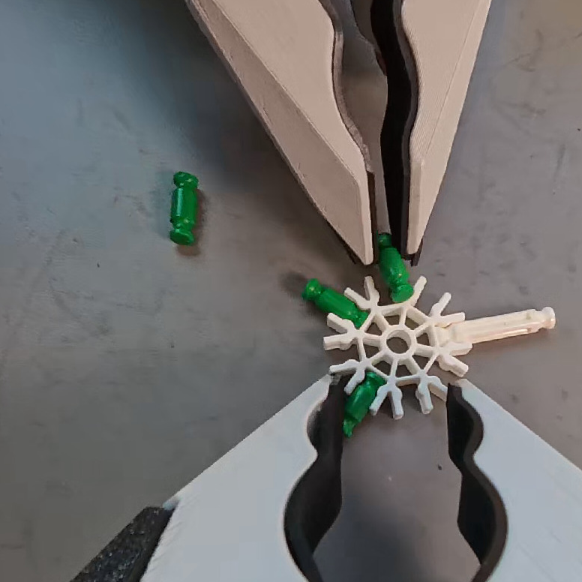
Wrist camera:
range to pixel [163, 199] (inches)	7.1
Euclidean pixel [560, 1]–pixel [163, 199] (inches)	5.3
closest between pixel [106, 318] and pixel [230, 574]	pixel [230, 574]
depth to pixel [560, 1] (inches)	8.0
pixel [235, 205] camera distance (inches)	7.0
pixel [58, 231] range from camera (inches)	7.0
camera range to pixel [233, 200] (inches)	7.0
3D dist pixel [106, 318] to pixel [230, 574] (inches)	3.9
